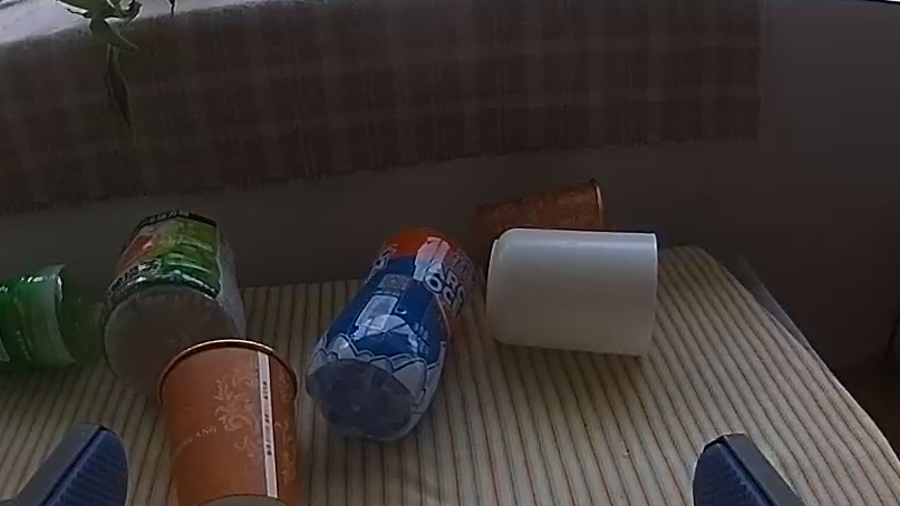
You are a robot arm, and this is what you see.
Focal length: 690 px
<question>Would the green can @ (30,322) be cut away before the middle if you cropped the photo bit by bit from its right side?</question>
<answer>no</answer>
<question>In photo terms, if a rope tied to the green can @ (30,322) is pulled leftwards, does the green can @ (30,322) move toward the centre or away from the centre?</question>
<answer>away from the centre</answer>
<question>If a spotlight sweeping sideways lit the white cup @ (557,288) first and then the orange paper cup @ (222,392), which way was it moving, left or right?</question>
<answer>left</answer>
<question>Stitching this image onto the right end of a panorama, would the orange paper cup @ (222,392) sit nearer the stitch line than the far edge?</question>
<answer>yes</answer>
